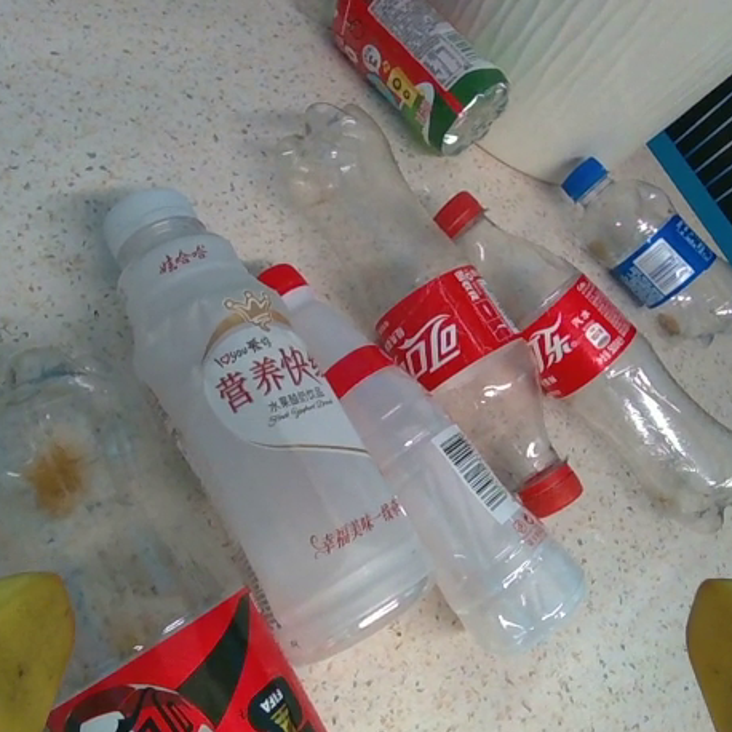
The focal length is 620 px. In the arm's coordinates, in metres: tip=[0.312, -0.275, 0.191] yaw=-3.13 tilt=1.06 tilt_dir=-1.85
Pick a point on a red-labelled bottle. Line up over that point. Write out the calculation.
Red-labelled bottle: at (194, 712)
Where the gripper would land: (208, 666)
Offset right in the picture ~ -0.002 m
Offset up in the picture ~ -0.012 m
Picture right, in the arm's axes = (cos(yaw), sin(yaw)) = (cos(-3.13), sin(-3.13)) = (-1.000, -0.012)
Picture up, in the arm's axes = (-sin(yaw), cos(yaw)) = (0.012, -1.000)
Move = offset right * picture right + offset up * picture up = -0.002 * (-1.000, -0.012) + (-0.012) * (0.012, -1.000) = (0.002, 0.012) m
Goal = tip + move = (0.312, -0.275) + (0.002, 0.012) = (0.314, -0.263) m
Length of the move = sqrt(0.002**2 + 0.012**2) = 0.012 m
Lined up before the move (within 0.02 m)? 0.012 < 0.02, so yes
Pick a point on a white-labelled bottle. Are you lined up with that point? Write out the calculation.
White-labelled bottle: at (274, 448)
Where the gripper would land: (208, 666)
Offset right in the picture ~ 0.015 m
Offset up in the picture ~ 0.073 m
Picture right, in the arm's axes = (cos(yaw), sin(yaw)) = (cos(-3.13), sin(-3.13)) = (-1.000, -0.012)
Picture up, in the arm's axes = (-sin(yaw), cos(yaw)) = (0.012, -1.000)
Move = offset right * picture right + offset up * picture up = 0.015 * (-1.000, -0.012) + 0.073 * (0.012, -1.000) = (-0.014, -0.073) m
Goal = tip + move = (0.312, -0.275) + (-0.014, -0.073) = (0.298, -0.348) m
Length of the move = sqrt((-0.014)**2 + (-0.073)**2) = 0.074 m
Lined up (within 0.02 m)? 0.074 >= 0.02, so no
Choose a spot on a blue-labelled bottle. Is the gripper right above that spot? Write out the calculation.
Blue-labelled bottle: at (657, 256)
Where the gripper would land: (208, 666)
Offset right in the picture ~ 0.274 m
Offset up in the picture ~ 0.271 m
Picture right, in the arm's axes = (cos(yaw), sin(yaw)) = (cos(-3.13), sin(-3.13)) = (-1.000, -0.012)
Picture up, in the arm's axes = (-sin(yaw), cos(yaw)) = (0.012, -1.000)
Move = offset right * picture right + offset up * picture up = 0.274 * (-1.000, -0.012) + 0.271 * (0.012, -1.000) = (-0.271, -0.274) m
Goal = tip + move = (0.312, -0.275) + (-0.271, -0.274) = (0.041, -0.549) m
Length of the move = sqrt((-0.271)**2 + (-0.274)**2) = 0.385 m
Lined up (within 0.02 m)? 0.385 >= 0.02, so no
